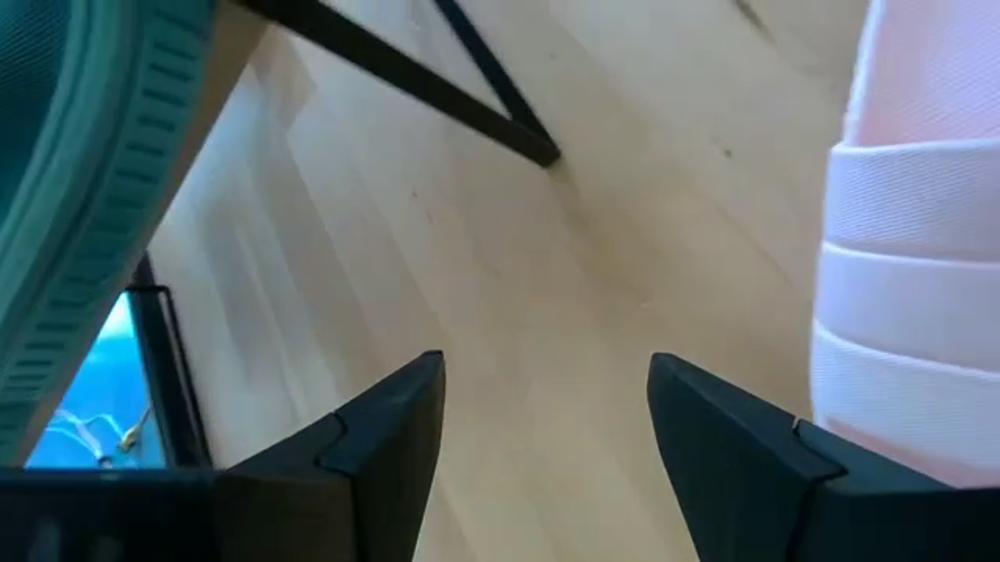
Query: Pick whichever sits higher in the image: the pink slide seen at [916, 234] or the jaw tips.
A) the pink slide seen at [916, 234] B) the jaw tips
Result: A)
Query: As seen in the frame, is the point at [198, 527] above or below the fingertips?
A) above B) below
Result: B)
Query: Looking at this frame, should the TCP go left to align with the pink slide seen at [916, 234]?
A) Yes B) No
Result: B)
